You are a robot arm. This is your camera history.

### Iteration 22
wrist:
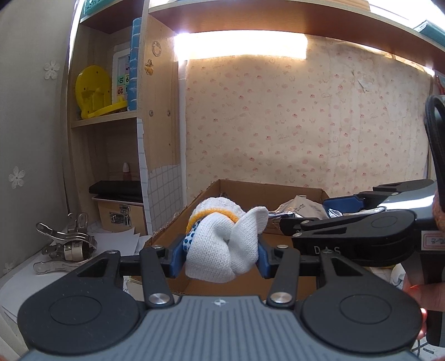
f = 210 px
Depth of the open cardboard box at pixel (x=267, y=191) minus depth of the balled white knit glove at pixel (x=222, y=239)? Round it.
The gap is 29 centimetres.
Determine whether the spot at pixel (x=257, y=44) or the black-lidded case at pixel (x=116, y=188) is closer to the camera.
the spot at pixel (x=257, y=44)

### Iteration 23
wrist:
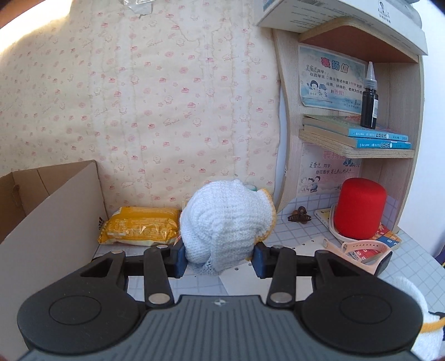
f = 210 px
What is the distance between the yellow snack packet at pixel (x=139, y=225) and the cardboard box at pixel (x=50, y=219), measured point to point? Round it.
approx 13 centimetres
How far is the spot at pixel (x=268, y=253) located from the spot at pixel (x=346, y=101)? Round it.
30 centimetres or so.
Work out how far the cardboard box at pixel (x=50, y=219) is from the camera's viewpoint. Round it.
It's roughly 15 centimetres from the lens.
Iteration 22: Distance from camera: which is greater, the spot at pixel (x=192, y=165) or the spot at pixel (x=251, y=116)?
The spot at pixel (x=192, y=165) is deeper.

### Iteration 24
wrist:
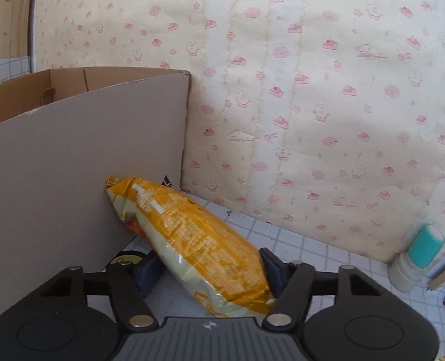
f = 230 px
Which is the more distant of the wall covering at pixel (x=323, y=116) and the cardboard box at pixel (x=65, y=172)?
That would be the wall covering.
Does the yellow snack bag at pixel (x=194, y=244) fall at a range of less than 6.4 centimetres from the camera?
No.
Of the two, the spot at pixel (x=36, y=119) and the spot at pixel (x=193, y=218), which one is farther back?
The spot at pixel (x=193, y=218) sits farther back.
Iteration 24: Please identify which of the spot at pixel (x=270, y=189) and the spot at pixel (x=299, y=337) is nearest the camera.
The nearer one is the spot at pixel (x=299, y=337).
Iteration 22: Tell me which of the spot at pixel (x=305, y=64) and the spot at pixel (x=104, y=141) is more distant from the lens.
The spot at pixel (x=104, y=141) is farther.
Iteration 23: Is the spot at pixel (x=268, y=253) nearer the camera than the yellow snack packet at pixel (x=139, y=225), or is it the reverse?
It's the spot at pixel (x=268, y=253).
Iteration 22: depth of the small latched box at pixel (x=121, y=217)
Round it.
41 centimetres or so.
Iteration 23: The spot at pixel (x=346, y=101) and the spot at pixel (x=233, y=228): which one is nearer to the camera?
The spot at pixel (x=233, y=228) is the nearer one.
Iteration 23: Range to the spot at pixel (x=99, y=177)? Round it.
It's about 29 centimetres away.
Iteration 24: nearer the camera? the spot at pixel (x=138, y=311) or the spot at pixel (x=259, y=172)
Pretty sure it's the spot at pixel (x=138, y=311).
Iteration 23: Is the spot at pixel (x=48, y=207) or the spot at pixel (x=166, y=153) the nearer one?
The spot at pixel (x=48, y=207), by the look of it.
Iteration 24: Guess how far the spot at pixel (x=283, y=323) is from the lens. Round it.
The depth is 6 centimetres.
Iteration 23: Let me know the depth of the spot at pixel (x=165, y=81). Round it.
Looks like 25 centimetres.
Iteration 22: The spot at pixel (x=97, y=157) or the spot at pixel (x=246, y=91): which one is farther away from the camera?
The spot at pixel (x=97, y=157) is more distant.
